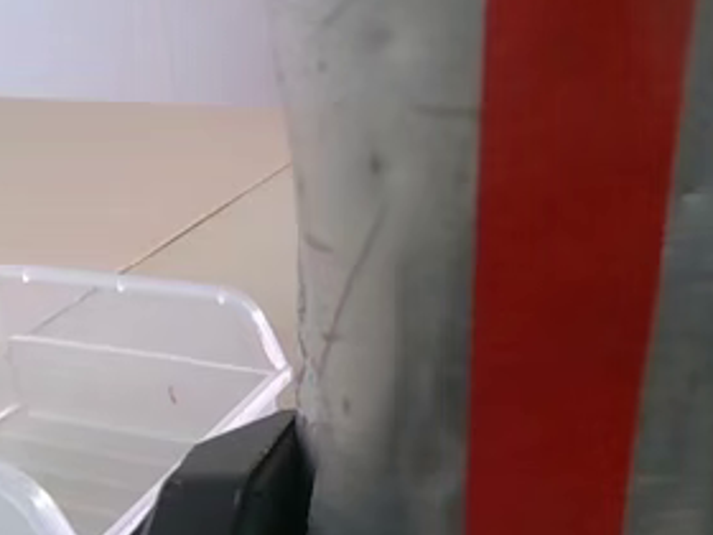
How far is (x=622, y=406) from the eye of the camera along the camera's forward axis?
0.06 metres

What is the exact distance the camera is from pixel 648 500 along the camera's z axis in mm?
63

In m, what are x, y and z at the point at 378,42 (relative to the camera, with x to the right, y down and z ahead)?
(0.001, -0.013, 0.061)

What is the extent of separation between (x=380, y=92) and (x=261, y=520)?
0.106ft

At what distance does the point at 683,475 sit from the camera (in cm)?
6.3

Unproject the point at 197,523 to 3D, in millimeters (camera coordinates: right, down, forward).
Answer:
(-11, 19, 72)

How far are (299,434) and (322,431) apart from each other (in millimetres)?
11

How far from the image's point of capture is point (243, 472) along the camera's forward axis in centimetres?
7.7

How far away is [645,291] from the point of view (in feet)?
0.19

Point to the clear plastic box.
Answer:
(6, 426)

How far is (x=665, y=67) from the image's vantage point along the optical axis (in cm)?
5.7

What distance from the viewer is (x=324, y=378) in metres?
0.07

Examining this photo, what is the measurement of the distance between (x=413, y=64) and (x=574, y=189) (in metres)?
0.01

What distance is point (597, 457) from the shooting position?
0.06m

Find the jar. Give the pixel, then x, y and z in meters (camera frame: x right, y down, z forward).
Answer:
[614,286], at (0.015, 0.001, 0.059)
